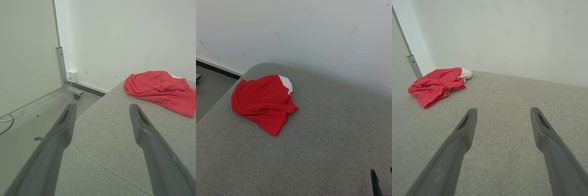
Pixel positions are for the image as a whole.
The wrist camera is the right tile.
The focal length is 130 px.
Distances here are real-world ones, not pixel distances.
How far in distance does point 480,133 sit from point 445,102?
0.165m

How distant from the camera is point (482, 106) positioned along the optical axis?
315 millimetres

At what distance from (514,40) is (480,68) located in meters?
0.284

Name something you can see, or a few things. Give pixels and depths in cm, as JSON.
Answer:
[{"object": "garment", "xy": [437, 85], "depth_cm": 40.1}]

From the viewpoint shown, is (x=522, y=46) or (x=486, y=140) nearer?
(x=486, y=140)

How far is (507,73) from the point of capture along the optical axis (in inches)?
28.03

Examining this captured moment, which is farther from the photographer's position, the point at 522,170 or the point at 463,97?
the point at 463,97

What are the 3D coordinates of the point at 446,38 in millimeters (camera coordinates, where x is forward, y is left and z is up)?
(919, 270, 375)

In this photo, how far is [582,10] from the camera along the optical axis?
408mm

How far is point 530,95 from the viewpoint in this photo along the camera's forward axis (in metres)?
0.321

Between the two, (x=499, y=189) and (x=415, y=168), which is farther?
(x=415, y=168)

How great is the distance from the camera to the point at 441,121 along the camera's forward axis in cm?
30.1

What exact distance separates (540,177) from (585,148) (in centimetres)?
8.0

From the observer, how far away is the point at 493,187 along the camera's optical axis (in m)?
0.161

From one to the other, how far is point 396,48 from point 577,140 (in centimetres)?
118.9

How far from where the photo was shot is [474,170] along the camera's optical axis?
18.8 centimetres

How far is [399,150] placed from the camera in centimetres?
26.7

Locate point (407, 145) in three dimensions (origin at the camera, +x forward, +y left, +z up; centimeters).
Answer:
(27.2, 16.0, -9.2)
